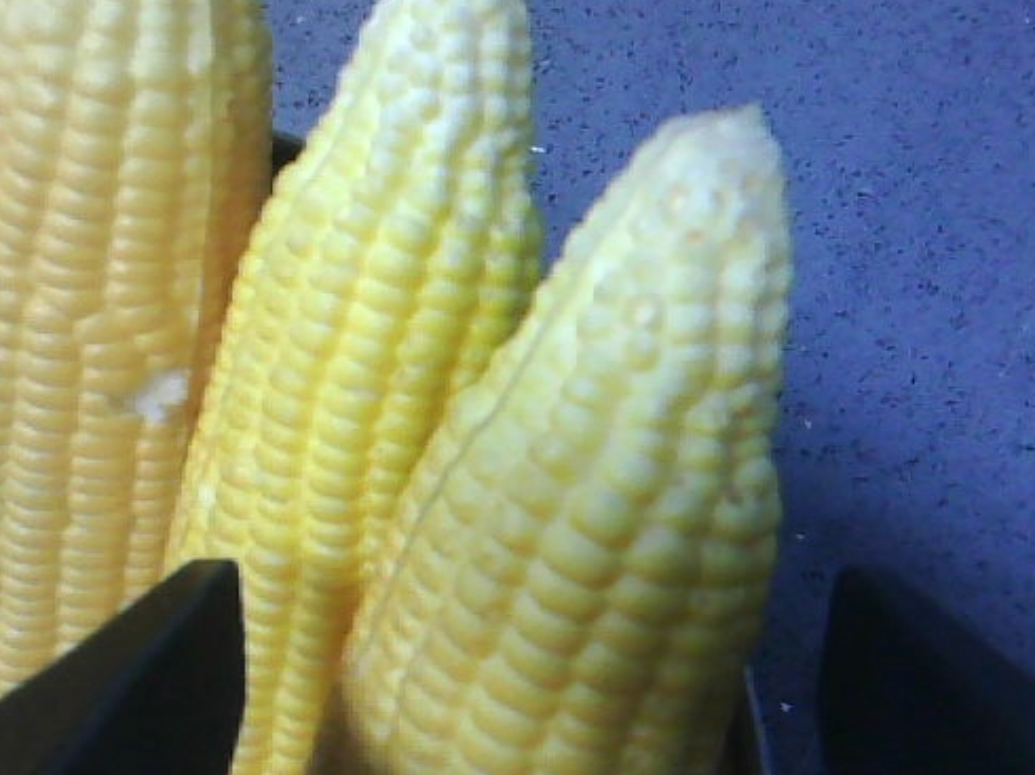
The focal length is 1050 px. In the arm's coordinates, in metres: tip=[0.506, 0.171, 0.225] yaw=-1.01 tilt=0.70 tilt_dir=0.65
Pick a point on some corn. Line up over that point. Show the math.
Corn: pixel (113, 146)
Where the gripper would land: (543, 641)
Gap right in the picture ≈ -0.056 m
Gap up in the picture ≈ 0.061 m
Picture right, in the arm's axes = (cos(yaw), sin(yaw)) = (cos(-1.01), sin(-1.01)) = (0.532, -0.847)
Picture up, in the arm's axes = (-sin(yaw), cos(yaw)) = (0.847, 0.532)
Move = gap right × picture right + gap up × picture up = -0.056 × (0.532, -0.847) + 0.061 × (0.847, 0.532) = (0.022, 0.080) m
New position = tip + move = (0.506, 0.171) + (0.022, 0.080) = (0.528, 0.251) m
Length of the move = √(0.022² + 0.080²) = 0.083 m
Already lined up (within 0.02 m)? 0.083 ≥ 0.02, so no
